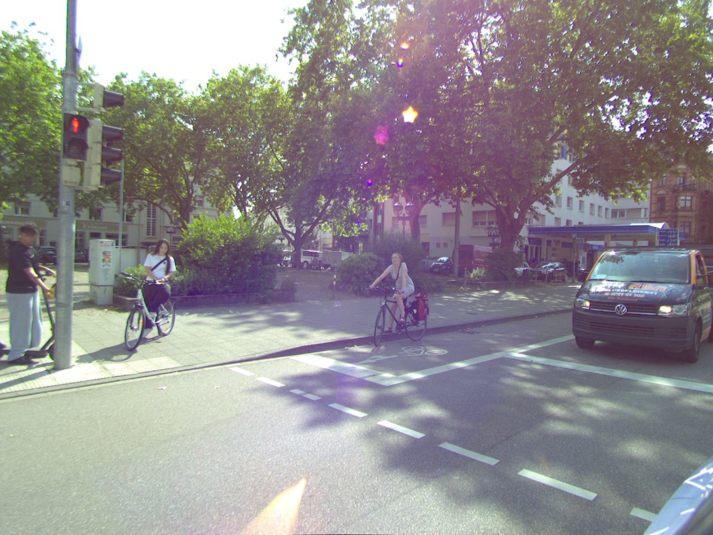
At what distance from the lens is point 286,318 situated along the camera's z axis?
1006cm

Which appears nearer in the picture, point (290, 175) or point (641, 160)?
point (641, 160)

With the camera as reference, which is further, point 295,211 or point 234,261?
point 295,211

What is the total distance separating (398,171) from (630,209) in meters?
60.1

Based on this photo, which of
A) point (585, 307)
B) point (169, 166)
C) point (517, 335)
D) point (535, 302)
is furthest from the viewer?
point (169, 166)

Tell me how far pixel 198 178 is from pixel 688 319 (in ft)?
174

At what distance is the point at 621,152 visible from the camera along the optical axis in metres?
23.8

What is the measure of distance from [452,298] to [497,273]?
888 centimetres

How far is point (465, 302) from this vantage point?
1503 centimetres

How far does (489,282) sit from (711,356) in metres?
13.9

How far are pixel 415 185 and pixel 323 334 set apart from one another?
14965mm

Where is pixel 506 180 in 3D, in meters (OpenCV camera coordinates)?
(6.75, -3.79, 20.14)

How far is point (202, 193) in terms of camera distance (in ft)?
179

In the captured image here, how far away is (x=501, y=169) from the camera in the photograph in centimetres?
1966

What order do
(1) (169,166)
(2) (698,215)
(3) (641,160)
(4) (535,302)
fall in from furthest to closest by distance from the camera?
(2) (698,215) > (1) (169,166) > (3) (641,160) > (4) (535,302)

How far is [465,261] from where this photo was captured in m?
34.6

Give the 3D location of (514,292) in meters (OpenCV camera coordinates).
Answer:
(7.14, 1.07, 20.32)

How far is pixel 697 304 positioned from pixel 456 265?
81.6ft

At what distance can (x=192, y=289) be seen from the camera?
37.5 feet

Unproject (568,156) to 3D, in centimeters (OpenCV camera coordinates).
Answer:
(2585, -1305, 5472)

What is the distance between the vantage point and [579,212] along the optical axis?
191 ft

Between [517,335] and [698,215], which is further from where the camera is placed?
[698,215]

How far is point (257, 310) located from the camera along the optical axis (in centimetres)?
1120
